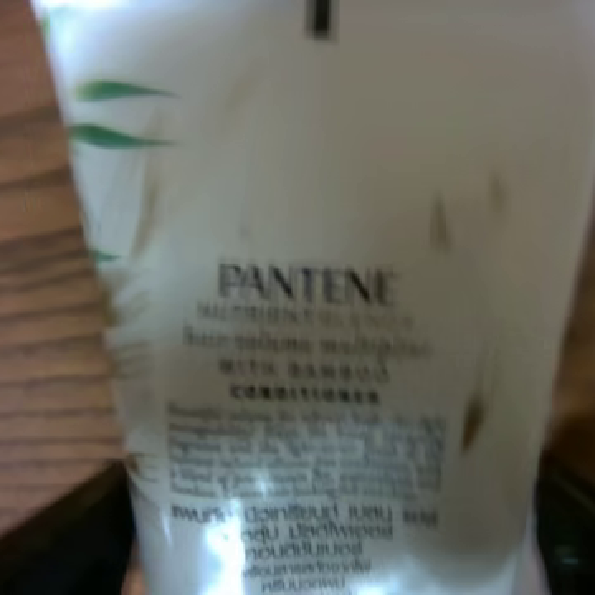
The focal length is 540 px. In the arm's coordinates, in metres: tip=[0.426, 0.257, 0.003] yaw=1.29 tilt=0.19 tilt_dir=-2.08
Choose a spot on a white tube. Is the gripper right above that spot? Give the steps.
White tube: pixel (337, 151)
Going straight down, the gripper lands at: (334, 492)
Offset right in the image ≈ 0.001 m
Offset up in the image ≈ 0.060 m
Image right, in the arm's axes = (cos(yaw), sin(yaw)) = (cos(1.29), sin(1.29)) = (0.277, 0.961)
Image up, in the arm's axes = (-sin(yaw), cos(yaw)) = (-0.961, 0.277)
Move = offset right × image right + offset up × image up = 0.001 × (0.277, 0.961) + 0.060 × (-0.961, 0.277) = (-0.057, 0.018) m
Goal = tip + move = (0.426, 0.257) + (-0.057, 0.018) = (0.369, 0.275) m
Length of the move = √((-0.057)² + 0.018²) = 0.060 m
Lined up (within 0.02 m)? 0.060 ≥ 0.02, so no
